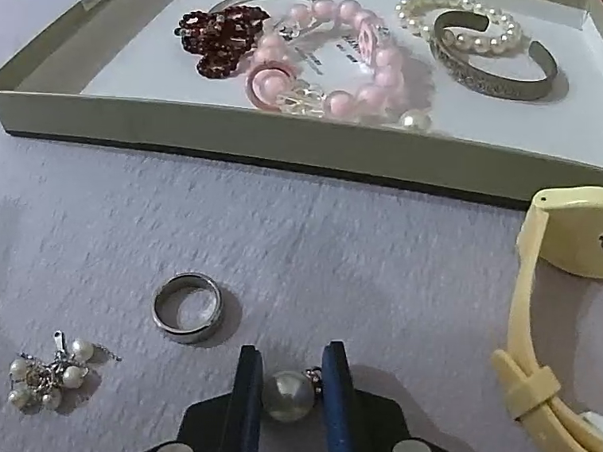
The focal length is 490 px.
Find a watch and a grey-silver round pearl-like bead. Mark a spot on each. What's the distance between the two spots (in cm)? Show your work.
Watch: pixel (596, 233), depth ≈ 12.2 cm
Grey-silver round pearl-like bead: pixel (286, 394), depth ≈ 11.9 cm
Gap in the image plane ≈ 9.8 cm
Depth gap = 12.2 - 11.9 = 0.3 cm
Distance = √(gap in the image plane² + depth gap²) = √(9.8² + 0.3²) = 9.8 cm
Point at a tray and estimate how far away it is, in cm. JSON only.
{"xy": [110, 75], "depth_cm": 22.7}
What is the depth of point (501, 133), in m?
0.189
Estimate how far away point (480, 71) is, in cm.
20.0
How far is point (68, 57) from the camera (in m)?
0.227
